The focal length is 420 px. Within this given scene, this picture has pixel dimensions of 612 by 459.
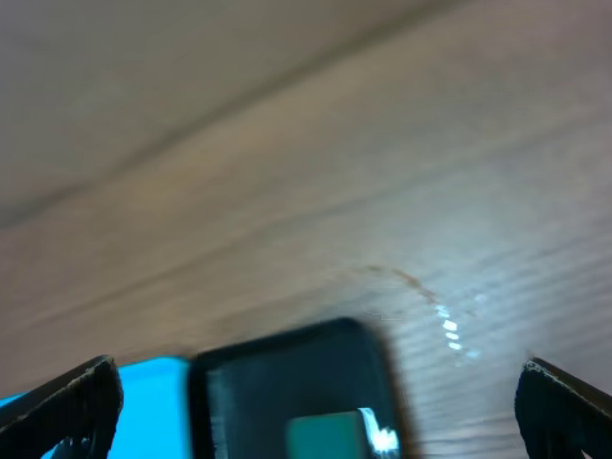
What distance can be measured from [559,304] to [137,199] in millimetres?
466

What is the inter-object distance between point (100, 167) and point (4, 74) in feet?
0.60

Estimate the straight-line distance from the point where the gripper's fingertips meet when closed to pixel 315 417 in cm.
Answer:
26.9

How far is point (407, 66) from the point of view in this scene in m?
0.42

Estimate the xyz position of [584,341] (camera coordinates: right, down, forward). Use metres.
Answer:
(0.207, 0.083, 0.300)

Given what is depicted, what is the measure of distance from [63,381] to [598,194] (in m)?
0.37

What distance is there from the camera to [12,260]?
589 millimetres

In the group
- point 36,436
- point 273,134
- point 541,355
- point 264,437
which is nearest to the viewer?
point 36,436

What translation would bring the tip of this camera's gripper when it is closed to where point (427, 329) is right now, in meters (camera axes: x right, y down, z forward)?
(0.101, 0.050, 0.251)

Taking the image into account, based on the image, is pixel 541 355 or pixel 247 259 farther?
pixel 247 259

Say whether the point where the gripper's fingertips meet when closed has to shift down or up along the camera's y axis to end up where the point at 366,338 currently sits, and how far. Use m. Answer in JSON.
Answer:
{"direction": "down", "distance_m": 0.061}

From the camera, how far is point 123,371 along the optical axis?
0.45 metres

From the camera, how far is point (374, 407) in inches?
13.57

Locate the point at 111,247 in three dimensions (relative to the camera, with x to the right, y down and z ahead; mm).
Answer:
(-241, 23, 517)

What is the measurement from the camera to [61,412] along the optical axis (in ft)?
0.25

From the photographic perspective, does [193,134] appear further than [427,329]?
Yes

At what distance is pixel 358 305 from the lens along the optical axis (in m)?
0.38

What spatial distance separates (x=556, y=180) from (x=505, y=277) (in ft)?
0.30

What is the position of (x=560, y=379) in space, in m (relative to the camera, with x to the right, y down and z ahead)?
(0.049, 0.029, 0.078)

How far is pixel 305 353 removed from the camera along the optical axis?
0.38 meters

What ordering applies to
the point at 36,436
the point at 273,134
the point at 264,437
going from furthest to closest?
the point at 273,134, the point at 264,437, the point at 36,436

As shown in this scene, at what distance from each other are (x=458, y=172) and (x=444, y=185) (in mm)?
17

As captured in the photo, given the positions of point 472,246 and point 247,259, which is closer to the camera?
point 472,246

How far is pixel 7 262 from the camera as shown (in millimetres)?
593

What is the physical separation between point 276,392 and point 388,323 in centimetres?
12.3

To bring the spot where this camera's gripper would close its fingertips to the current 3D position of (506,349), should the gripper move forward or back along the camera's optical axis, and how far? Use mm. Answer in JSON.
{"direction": "forward", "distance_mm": 224}

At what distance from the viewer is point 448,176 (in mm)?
371
